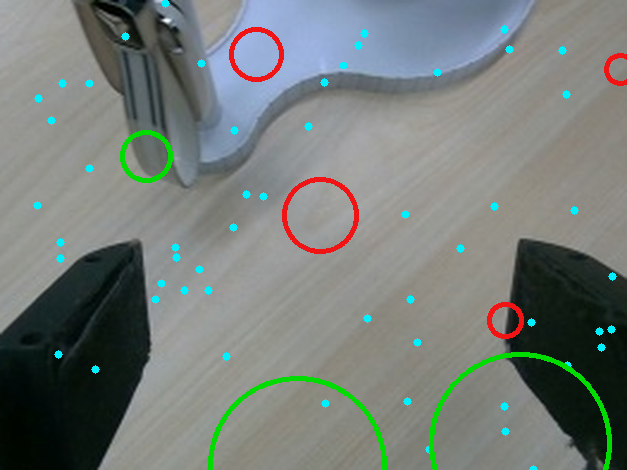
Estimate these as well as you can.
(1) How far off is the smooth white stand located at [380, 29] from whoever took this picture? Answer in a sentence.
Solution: Measured from the camera, the smooth white stand located at [380, 29] is 27.6 centimeters away.
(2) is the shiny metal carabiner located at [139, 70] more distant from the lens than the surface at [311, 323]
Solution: nope
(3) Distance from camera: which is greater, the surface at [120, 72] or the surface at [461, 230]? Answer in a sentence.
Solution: In this photo, of the surface at [120, 72] and the surface at [461, 230], the more distant one is the surface at [461, 230].
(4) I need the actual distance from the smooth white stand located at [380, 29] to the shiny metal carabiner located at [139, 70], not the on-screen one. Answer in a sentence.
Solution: Measured in 3D, the distance from the smooth white stand located at [380, 29] to the shiny metal carabiner located at [139, 70] is 14.8 centimeters.
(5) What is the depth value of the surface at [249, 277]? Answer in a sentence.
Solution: From the lens, the surface at [249, 277] is about 25.5 centimeters away.
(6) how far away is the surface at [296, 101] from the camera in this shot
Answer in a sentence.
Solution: The photo places the surface at [296, 101] at a depth of 27.7 centimeters.
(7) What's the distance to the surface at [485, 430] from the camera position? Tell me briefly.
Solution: The surface at [485, 430] sits 24.3 centimeters from the camera.
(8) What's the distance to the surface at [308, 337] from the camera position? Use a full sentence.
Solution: The distance between the camera and the surface at [308, 337] comes out to 24.9 centimeters.
